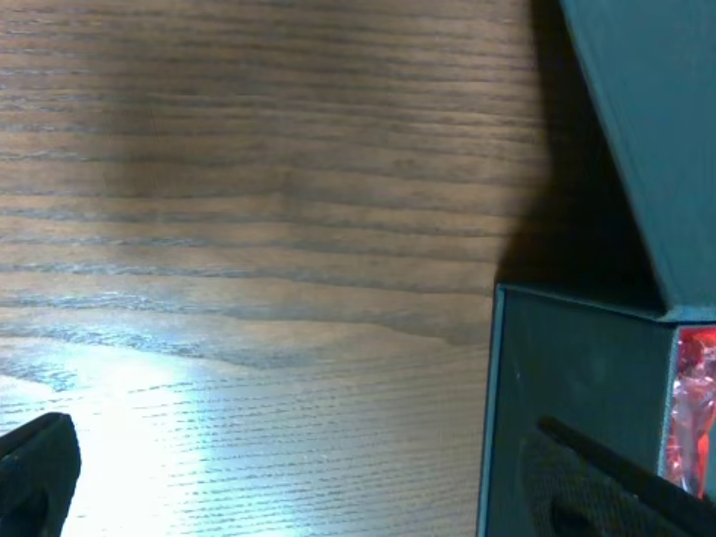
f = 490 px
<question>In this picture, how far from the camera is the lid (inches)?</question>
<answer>6.5 inches</answer>
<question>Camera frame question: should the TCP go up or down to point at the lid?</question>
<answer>up</answer>
